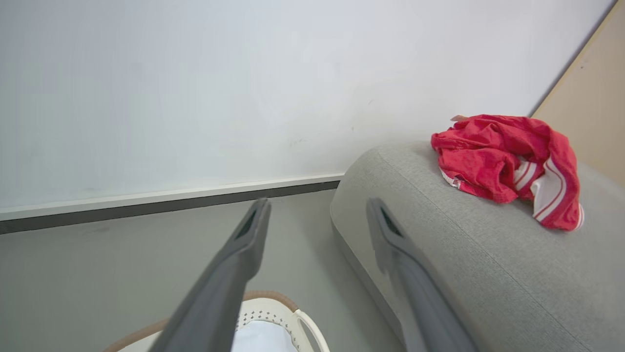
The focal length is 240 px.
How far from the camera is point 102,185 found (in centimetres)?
53.2

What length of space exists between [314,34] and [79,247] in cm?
72.2

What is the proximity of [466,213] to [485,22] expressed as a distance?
0.727m

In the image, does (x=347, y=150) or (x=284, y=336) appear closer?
(x=284, y=336)

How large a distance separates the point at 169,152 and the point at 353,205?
45.1 centimetres

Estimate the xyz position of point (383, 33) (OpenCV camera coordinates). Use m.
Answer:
(0.184, -0.400, 0.609)

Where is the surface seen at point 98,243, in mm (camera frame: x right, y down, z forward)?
(-498, 133, 536)

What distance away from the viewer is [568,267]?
0.330 m

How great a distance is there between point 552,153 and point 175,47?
0.681m

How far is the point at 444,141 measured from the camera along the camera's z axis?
18.65 inches

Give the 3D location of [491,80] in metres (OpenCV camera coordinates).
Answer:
(0.738, -0.434, 0.948)

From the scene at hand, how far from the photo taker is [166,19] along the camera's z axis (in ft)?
1.334

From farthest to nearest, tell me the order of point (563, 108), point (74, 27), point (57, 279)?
1. point (563, 108)
2. point (57, 279)
3. point (74, 27)

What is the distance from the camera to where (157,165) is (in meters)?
0.564

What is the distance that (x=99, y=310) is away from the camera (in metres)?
0.438

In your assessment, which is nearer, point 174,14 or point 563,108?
point 174,14

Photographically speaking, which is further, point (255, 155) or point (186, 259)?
point (255, 155)

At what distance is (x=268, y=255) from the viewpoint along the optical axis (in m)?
0.635

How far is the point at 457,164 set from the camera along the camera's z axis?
438mm

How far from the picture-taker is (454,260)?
1.226ft

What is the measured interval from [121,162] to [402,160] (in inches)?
24.35

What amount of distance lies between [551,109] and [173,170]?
1.736 meters

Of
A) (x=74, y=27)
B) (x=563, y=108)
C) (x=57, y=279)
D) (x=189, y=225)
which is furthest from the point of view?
(x=563, y=108)
